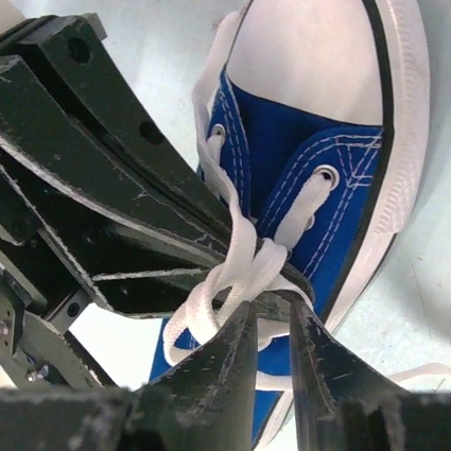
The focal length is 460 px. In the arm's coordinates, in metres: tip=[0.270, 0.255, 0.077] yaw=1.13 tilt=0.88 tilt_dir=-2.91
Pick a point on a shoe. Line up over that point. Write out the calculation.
Shoe: at (311, 94)
Where the gripper would land: (343, 276)
Error right in the picture ≈ -0.003 m
Error up in the picture ≈ 0.069 m
Picture right, in the arm's axes = (cos(yaw), sin(yaw)) = (cos(1.13), sin(1.13)) = (0.427, 0.904)
Picture up, in the arm's axes = (-sin(yaw), cos(yaw)) = (-0.904, 0.427)
Move = error right · picture right + error up · picture up = -0.003 · (0.427, 0.904) + 0.069 · (-0.904, 0.427) = (-0.064, 0.027) m
Target = tip + move = (0.270, 0.255) + (-0.064, 0.027) = (0.206, 0.282) m
Length of the move = √((-0.064)² + 0.027²) = 0.069 m
Lined up before moving (within 0.02 m)? 0.069 ≥ 0.02, so no
